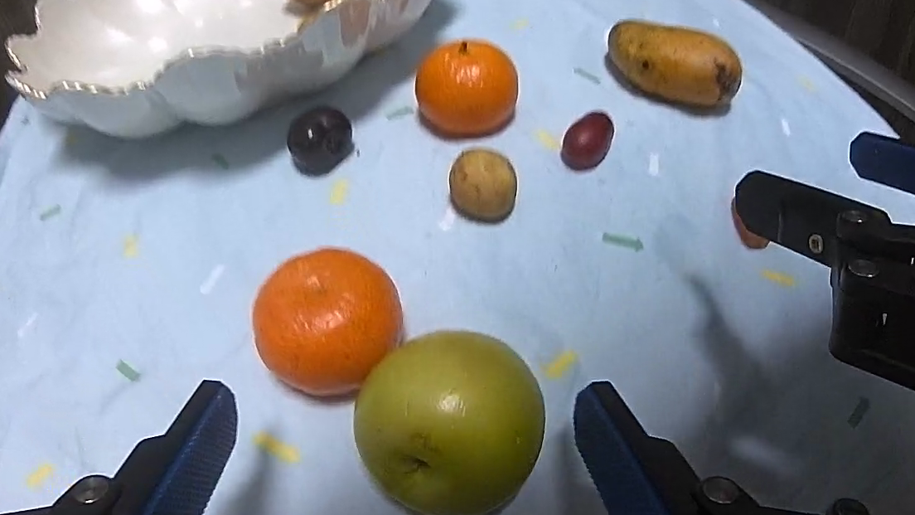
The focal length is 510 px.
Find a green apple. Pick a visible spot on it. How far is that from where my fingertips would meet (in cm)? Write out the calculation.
Where the fingertips would meet: pixel (403, 383), depth ~ 13.1 cm
Green apple: pixel (448, 411), depth ~ 10.7 cm
Forward = object depth - fingertip depth = 10.7 - 13.1 = -2.4 cm
Right of the fingertips ~ 1.0 cm
Down from the fingertips ~ 0.0 cm
Straight-line distance = sqrt(forward**2 + right**2 + down**2) = sqrt((-2.4)**2 + 1.0**2 + 0.0**2) = 2.6 cm
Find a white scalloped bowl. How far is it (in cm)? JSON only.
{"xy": [181, 30], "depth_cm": 32.2}
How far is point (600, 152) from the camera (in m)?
0.203
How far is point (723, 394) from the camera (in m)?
0.138
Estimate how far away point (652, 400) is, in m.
0.142
